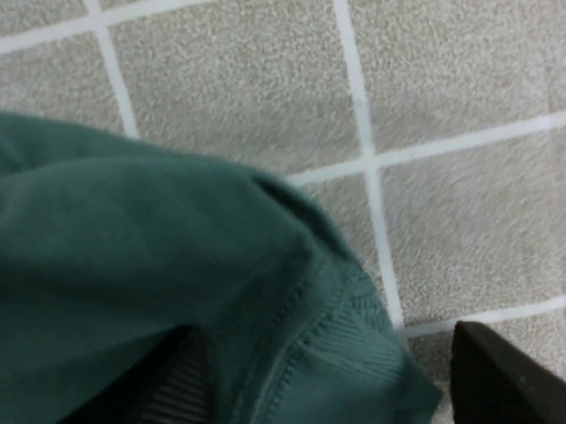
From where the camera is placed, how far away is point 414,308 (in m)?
0.12

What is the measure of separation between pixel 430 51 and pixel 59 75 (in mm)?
75

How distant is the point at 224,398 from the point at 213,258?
1.22 inches

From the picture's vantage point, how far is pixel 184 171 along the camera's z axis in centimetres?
10.6

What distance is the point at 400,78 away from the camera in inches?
4.29

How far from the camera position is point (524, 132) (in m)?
0.11

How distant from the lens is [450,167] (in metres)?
0.11

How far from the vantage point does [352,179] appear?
11.2cm

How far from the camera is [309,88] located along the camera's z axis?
0.360 feet

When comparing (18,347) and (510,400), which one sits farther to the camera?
(18,347)

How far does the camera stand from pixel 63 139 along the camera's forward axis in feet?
0.36

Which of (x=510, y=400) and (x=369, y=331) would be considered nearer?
(x=510, y=400)

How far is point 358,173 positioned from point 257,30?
3.5 cm

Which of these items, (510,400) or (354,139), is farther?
(354,139)

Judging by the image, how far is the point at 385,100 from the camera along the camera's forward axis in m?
0.11

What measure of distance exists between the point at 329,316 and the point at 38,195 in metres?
0.06

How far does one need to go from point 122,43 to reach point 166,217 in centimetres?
3.6

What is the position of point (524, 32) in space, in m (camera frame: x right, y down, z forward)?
(0.049, -0.036, 0.107)

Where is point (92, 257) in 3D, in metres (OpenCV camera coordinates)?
(-0.036, 0.009, 0.104)

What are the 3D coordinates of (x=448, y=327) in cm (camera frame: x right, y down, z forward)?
(3.7, 2.6, 11.7)

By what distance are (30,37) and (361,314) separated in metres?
0.09
